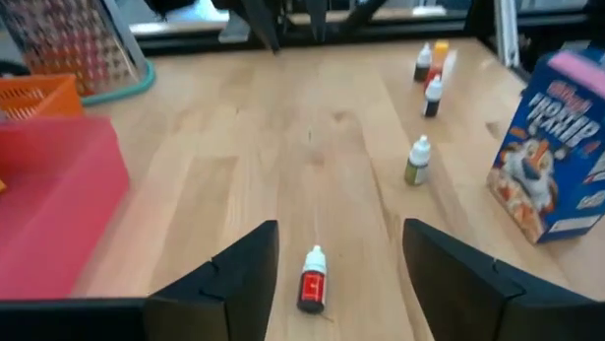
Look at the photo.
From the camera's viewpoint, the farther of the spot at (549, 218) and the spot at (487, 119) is the spot at (487, 119).
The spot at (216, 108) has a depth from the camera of 417 mm.
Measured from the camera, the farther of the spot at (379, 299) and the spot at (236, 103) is the spot at (236, 103).
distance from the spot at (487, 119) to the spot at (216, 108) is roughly 331 mm
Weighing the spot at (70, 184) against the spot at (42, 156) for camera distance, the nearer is the spot at (70, 184).
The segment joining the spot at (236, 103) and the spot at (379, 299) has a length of 304 mm.
